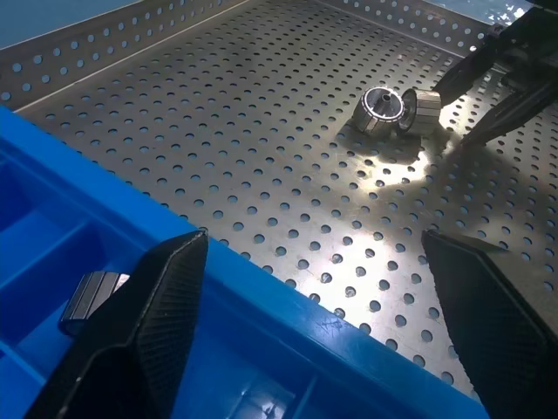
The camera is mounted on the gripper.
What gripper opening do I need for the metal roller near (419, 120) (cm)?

2.7 cm

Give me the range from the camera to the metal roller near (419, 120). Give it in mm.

269 mm

